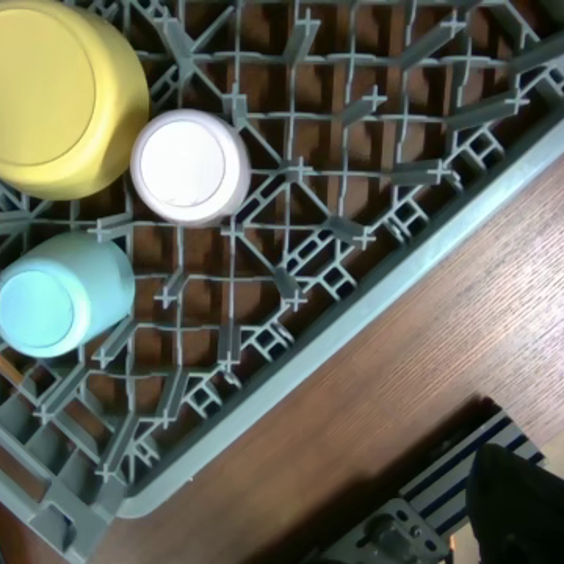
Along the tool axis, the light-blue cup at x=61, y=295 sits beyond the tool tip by 17.7 cm.
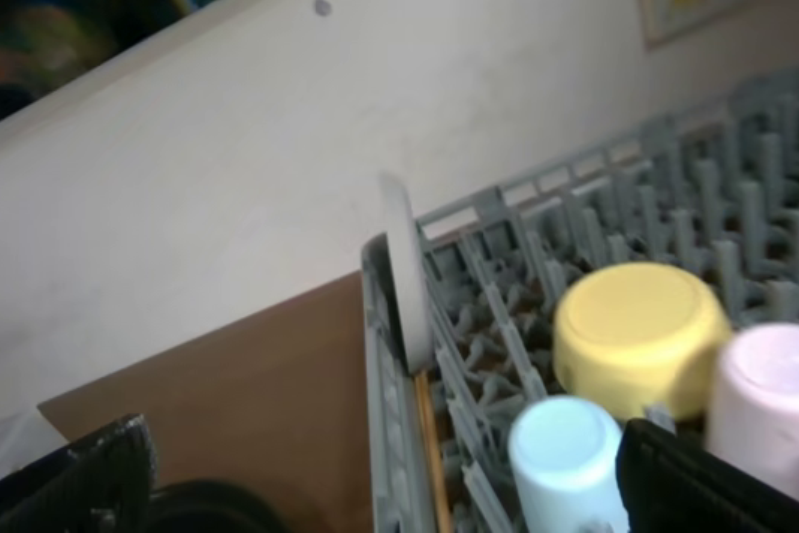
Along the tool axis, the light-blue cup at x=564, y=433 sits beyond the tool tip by 12.0 cm.
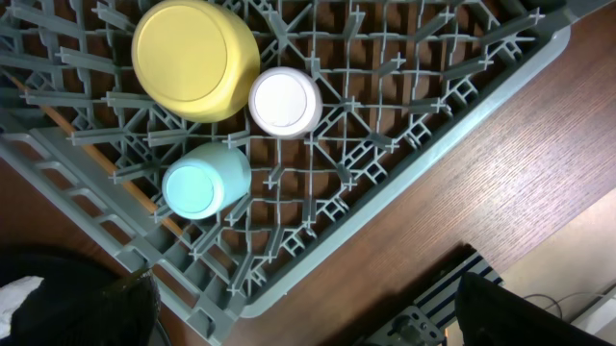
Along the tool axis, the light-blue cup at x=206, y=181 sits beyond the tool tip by 17.7 cm.
